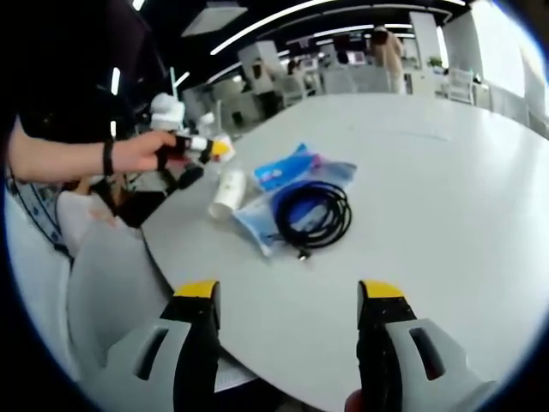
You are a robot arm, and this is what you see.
| true length of the white tube | 10.0cm |
| camera range to the packets | 34.5cm |
